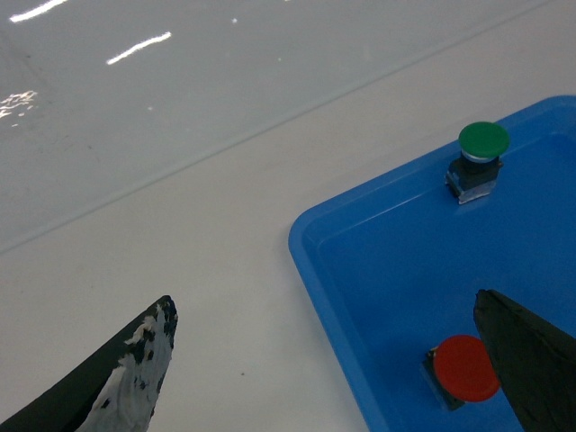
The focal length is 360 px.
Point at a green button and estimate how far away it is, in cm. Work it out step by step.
Pixel: (482, 139)
Edge pixels: (458, 139), (508, 139)
Size in the image = 508 - 458 = 50 px
True size ~ 3.9 cm
Distance = focal length * true size / size in the image = 360 * 3.9 / 50 = 28.1 cm
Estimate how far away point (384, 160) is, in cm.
40.8
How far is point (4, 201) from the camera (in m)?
0.452
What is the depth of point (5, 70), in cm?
38.3
